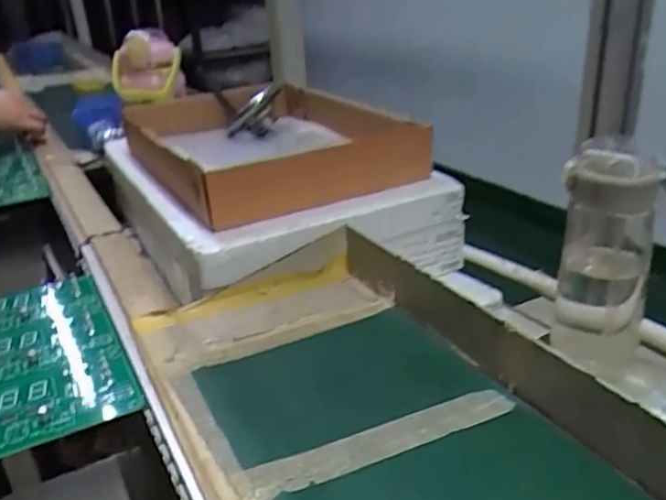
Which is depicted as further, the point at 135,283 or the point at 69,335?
the point at 135,283

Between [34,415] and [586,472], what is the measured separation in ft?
1.113

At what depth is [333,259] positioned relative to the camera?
1.811 ft

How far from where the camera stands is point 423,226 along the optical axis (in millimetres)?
619

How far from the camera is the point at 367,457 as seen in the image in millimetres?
347

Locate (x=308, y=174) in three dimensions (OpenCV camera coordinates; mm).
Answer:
(-23, -72, 600)

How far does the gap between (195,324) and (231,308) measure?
0.039 metres

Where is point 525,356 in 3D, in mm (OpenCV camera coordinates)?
(117, 65, 384)

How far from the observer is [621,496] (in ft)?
1.052

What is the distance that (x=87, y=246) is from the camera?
0.668 metres

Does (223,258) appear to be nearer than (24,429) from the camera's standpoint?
No

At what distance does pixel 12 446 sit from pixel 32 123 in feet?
2.853

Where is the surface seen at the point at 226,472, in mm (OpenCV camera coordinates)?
(-57, 119, 334)

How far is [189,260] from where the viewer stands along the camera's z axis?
22.71 inches

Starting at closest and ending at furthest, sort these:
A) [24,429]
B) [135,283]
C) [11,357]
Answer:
[24,429] → [11,357] → [135,283]

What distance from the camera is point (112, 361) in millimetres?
466

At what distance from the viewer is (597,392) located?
34.0cm

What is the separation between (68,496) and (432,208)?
1.339ft

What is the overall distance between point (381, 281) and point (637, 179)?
211 millimetres

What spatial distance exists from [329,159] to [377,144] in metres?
0.047

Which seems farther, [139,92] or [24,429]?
[139,92]

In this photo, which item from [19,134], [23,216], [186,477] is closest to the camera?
[186,477]

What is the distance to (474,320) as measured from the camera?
0.419 metres
